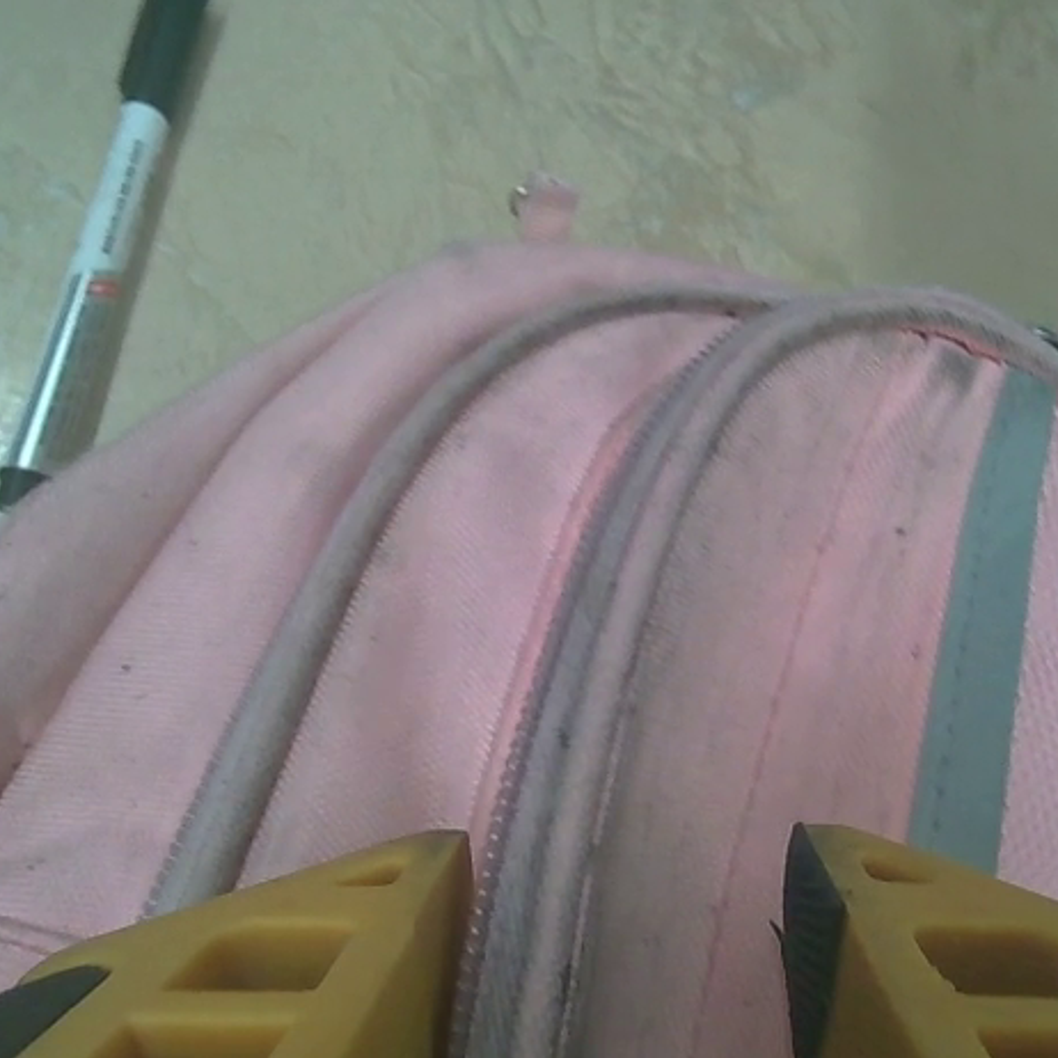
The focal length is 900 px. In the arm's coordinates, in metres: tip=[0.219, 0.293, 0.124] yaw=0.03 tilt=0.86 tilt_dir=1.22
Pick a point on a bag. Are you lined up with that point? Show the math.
Bag: at (617, 566)
Where the gripper would land if lowered vertically: (429, 850)
Gap right in the picture ≈ -0.001 m
Gap up in the picture ≈ 0.033 m
Picture right, in the arm's axes = (cos(yaw), sin(yaw)) = (cos(0.03), sin(0.03)) = (1.000, 0.030)
Picture up, in the arm's axes = (-sin(yaw), cos(yaw)) = (-0.030, 1.000)
Move = gap right * picture right + gap up * picture up = -0.001 * (1.000, 0.030) + 0.033 * (-0.030, 1.000) = (-0.002, 0.033) m
Goal = tip + move = (0.219, 0.293) + (-0.002, 0.033) = (0.217, 0.326) m
Length of the move = sqrt((-0.002)^2 + 0.033^2) = 0.033 m
Lined up (within 0.02 m)? 0.033 >= 0.02, so no
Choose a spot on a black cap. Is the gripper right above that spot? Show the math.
Black cap: at (168, 56)
Where the gripper would land if lowered vertically: (429, 850)
Gap right in the picture ≈ -0.077 m
Gap up in the picture ≈ 0.181 m
Picture right, in the arm's axes = (cos(yaw), sin(yaw)) = (cos(0.03), sin(0.03)) = (1.000, 0.030)
Picture up, in the arm's axes = (-sin(yaw), cos(yaw)) = (-0.030, 1.000)
Move = gap right * picture right + gap up * picture up = -0.077 * (1.000, 0.030) + 0.181 * (-0.030, 1.000) = (-0.082, 0.179) m
Goal = tip + move = (0.219, 0.293) + (-0.082, 0.179) = (0.137, 0.472) m
Length of the move = sqrt((-0.082)^2 + 0.179^2) = 0.197 m
Lined up (within 0.02 m)? 0.197 >= 0.02, so no
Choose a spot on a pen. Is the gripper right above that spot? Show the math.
Pen: at (72, 383)
Where the gripper would land if lowered vertically: (429, 850)
Gap right in the picture ≈ -0.082 m
Gap up in the picture ≈ 0.093 m
Picture right, in the arm's axes = (cos(yaw), sin(yaw)) = (cos(0.03), sin(0.03)) = (1.000, 0.030)
Picture up, in the arm's axes = (-sin(yaw), cos(yaw)) = (-0.030, 1.000)
Move = gap right * picture right + gap up * picture up = -0.082 * (1.000, 0.030) + 0.093 * (-0.030, 1.000) = (-0.085, 0.091) m
Goal = tip + move = (0.219, 0.293) + (-0.085, 0.091) = (0.134, 0.384) m
Length of the move = sqrt((-0.085)^2 + 0.091^2) = 0.125 m
Lined up (within 0.02 m)? 0.125 >= 0.02, so no
